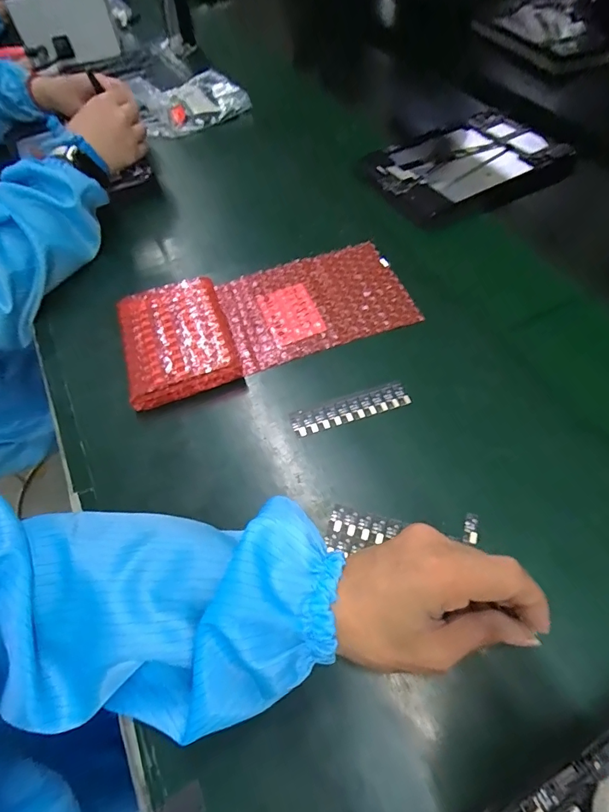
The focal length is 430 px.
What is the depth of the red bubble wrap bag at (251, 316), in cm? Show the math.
Endpoints: (124, 363), (397, 275)
Real size ~ 27.4 cm
Apparent size = sqrt((397 - 124)**2 + (363 - 275)**2) = 287 px
Depth = focal length * real size / apparent size = 430 * 27.4 / 287 = 41.1 cm
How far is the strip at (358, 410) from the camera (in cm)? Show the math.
Endpoints: (292, 427), (407, 392)
Real size ~ 10.0 cm
Apparent size = sqrt((407 - 292)**2 + (427 - 392)**2) = 120 px
Depth = focal length * real size / apparent size = 430 * 10.0 / 120 = 35.8 cm
